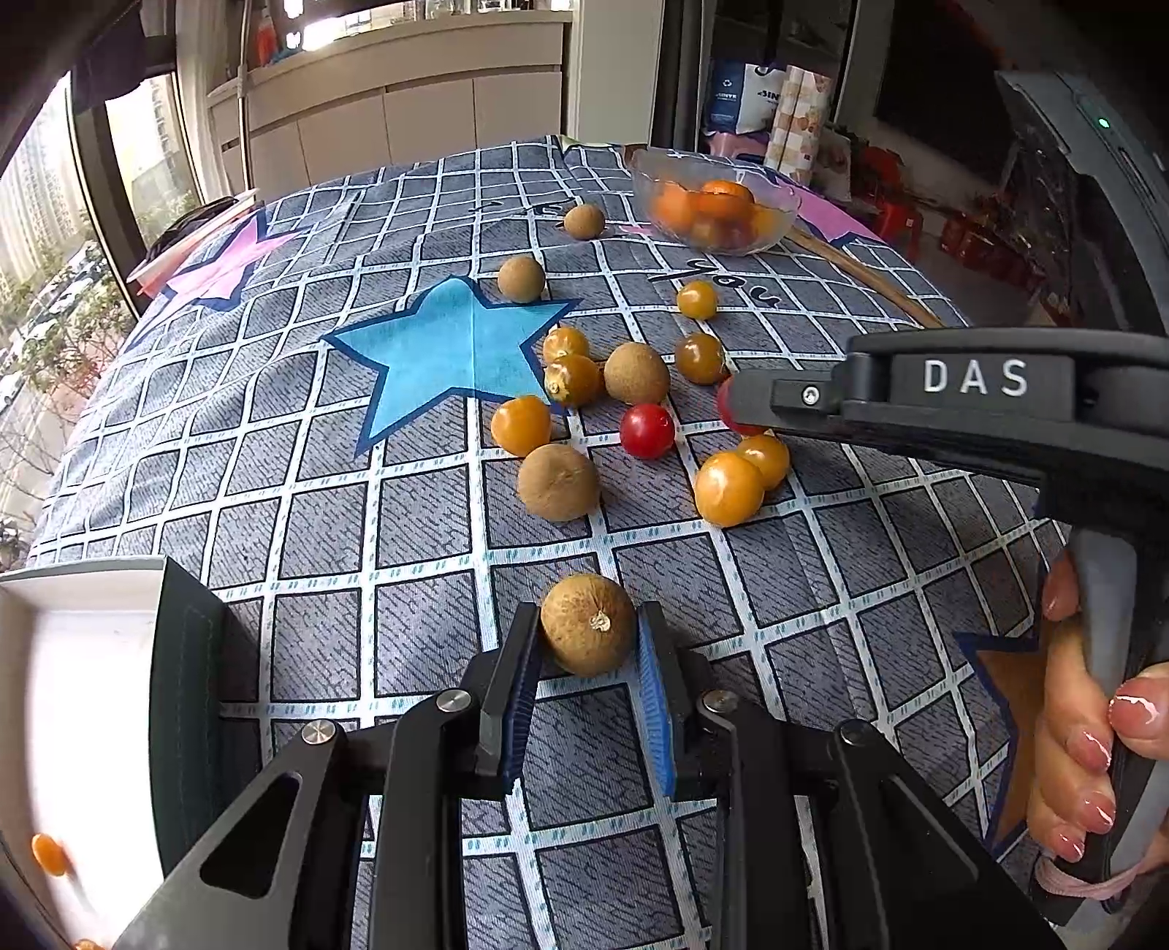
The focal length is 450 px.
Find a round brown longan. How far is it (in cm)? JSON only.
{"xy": [587, 632], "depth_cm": 10.6}
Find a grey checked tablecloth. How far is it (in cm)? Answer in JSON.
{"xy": [805, 583], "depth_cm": 14.0}
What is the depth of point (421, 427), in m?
0.170
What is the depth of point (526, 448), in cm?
15.5
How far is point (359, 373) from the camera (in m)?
0.188
